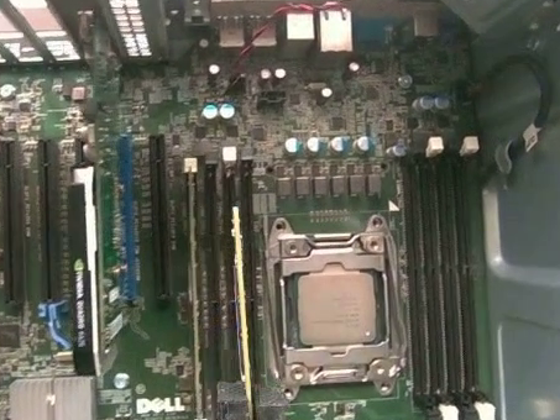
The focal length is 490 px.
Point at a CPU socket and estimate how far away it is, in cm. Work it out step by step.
Pixel: (333, 298)
Edges: (332, 234), (337, 383)
Apparent size = sqrt((337 - 332)**2 + (383 - 234)**2) = 149 px
Actual size ~ 8.4 cm
Distance from the camera = focal length * actual size / apparent size = 490 * 8.4 / 149 = 27.6 cm
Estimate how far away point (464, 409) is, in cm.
26.5
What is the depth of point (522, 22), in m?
0.23
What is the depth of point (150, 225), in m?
0.28
